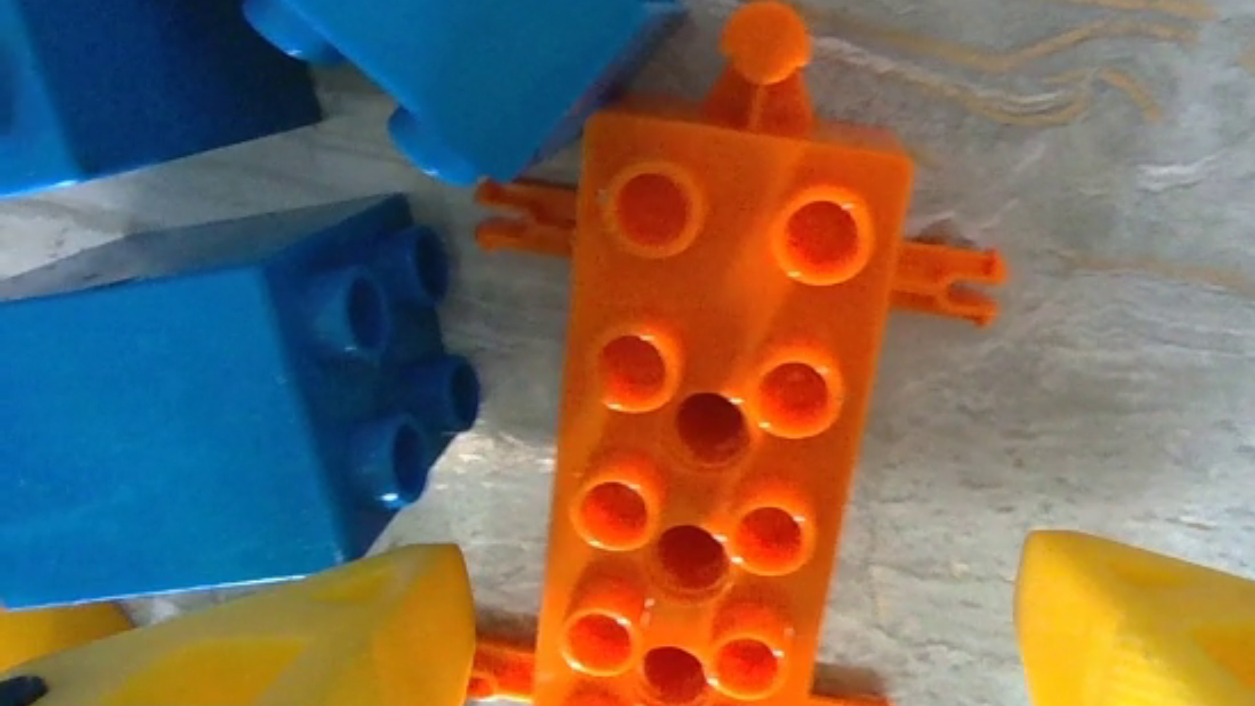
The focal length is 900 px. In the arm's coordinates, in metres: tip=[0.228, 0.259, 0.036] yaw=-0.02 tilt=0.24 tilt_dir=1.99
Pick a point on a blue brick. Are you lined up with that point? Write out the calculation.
Blue brick: at (184, 407)
Going straight down, the gripper lands at: (746, 574)
Error right in the picture ~ -0.051 m
Error up in the picture ~ 0.023 m
Picture right, in the arm's axes = (cos(yaw), sin(yaw)) = (cos(-0.02), sin(-0.02)) = (1.000, -0.020)
Picture up, in the arm's axes = (-sin(yaw), cos(yaw)) = (0.020, 1.000)
Move = error right * picture right + error up * picture up = -0.051 * (1.000, -0.020) + 0.023 * (0.020, 1.000) = (-0.051, 0.024) m
New position = tip + move = (0.228, 0.259) + (-0.051, 0.024) = (0.177, 0.283) m
Distance to move = sqrt((-0.051)**2 + 0.024**2) = 0.056 m
Lined up (within 0.02 m)? 0.056 >= 0.02, so no
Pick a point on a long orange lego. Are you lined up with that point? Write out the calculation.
Long orange lego: at (723, 453)
Going straight down, the gripper lands at: (746, 574)
Error right in the picture ~ -0.002 m
Error up in the picture ~ 0.013 m
Picture right, in the arm's axes = (cos(yaw), sin(yaw)) = (cos(-0.02), sin(-0.02)) = (1.000, -0.020)
Picture up, in the arm's axes = (-sin(yaw), cos(yaw)) = (0.020, 1.000)
Move = error right * picture right + error up * picture up = -0.002 * (1.000, -0.020) + 0.013 * (0.020, 1.000) = (-0.002, 0.013) m
New position = tip + move = (0.228, 0.259) + (-0.002, 0.013) = (0.226, 0.272) m
Distance to move = sqrt((-0.002)**2 + 0.013**2) = 0.013 m
Lined up (within 0.02 m)? 0.013 < 0.02, so yes
